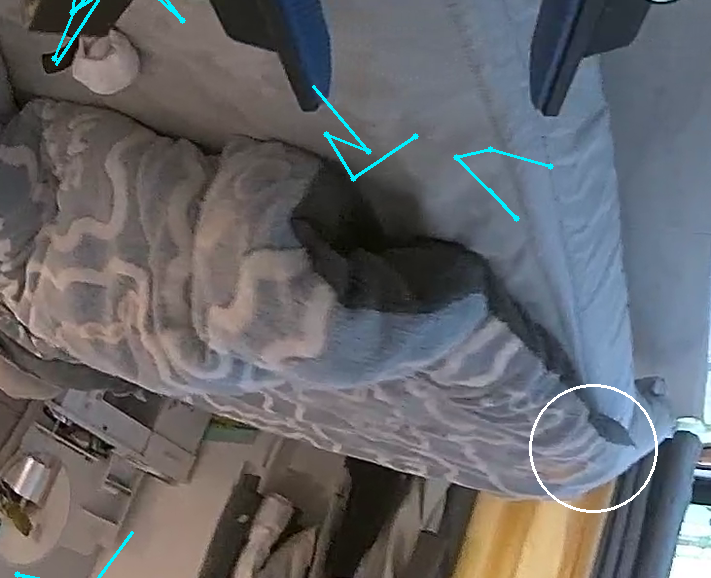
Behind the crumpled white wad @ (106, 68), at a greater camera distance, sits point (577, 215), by 4.8 inches.
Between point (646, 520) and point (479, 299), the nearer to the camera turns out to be point (479, 299).
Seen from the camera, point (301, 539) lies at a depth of 81.7 inches.
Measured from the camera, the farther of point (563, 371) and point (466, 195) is point (563, 371).
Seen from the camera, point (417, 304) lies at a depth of 15.9 inches.
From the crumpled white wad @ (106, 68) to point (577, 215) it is 17.6 inches.
